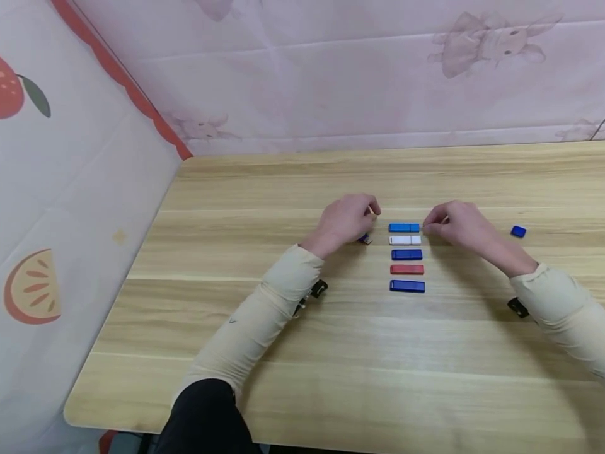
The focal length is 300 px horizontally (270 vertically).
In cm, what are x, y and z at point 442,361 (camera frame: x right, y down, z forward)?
(20.1, 21.4, 41.3)

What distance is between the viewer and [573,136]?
566 mm

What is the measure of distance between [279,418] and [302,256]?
26.0cm

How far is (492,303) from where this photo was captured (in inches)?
17.16

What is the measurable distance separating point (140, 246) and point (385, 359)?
53.1 cm

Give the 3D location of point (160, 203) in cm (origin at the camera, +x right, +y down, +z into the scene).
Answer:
(-31.1, -5.9, 71.3)

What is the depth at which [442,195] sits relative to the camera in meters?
0.562

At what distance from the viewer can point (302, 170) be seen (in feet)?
2.236

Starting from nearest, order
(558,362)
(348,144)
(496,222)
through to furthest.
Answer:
(558,362) < (496,222) < (348,144)

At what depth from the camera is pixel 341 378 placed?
0.431 m

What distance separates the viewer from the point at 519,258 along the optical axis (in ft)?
1.179

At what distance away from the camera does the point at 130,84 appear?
2.048 ft

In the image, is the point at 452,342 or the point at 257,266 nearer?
the point at 452,342

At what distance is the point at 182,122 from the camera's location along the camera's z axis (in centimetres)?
70.3

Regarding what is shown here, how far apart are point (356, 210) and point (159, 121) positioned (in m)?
0.511

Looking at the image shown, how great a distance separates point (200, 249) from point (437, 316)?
455 millimetres

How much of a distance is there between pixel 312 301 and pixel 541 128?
60.1cm

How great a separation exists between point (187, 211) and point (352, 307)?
407mm

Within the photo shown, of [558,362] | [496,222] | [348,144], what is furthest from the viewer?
[348,144]

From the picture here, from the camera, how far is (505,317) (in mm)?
422

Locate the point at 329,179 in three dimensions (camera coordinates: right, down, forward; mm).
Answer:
(59, -114, 646)

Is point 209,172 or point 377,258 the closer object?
point 377,258

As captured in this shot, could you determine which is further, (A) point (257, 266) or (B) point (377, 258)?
(A) point (257, 266)
